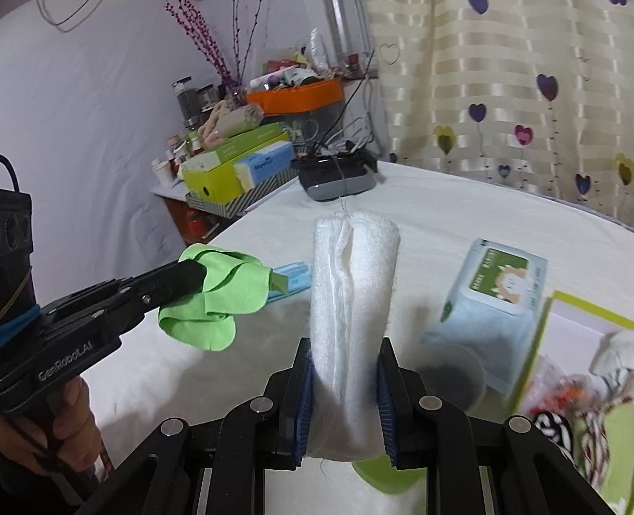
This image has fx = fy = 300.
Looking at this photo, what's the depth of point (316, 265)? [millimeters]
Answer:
Point (316, 265) sits about 110 millimeters away.
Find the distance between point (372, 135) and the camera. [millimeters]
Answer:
Close to 843 millimeters.
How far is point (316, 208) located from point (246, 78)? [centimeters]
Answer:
About 68.3 centimeters apart.
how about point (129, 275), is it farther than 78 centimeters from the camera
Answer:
Yes
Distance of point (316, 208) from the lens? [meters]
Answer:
The depth is 0.546 meters.
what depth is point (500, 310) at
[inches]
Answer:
Its depth is about 8.1 inches.
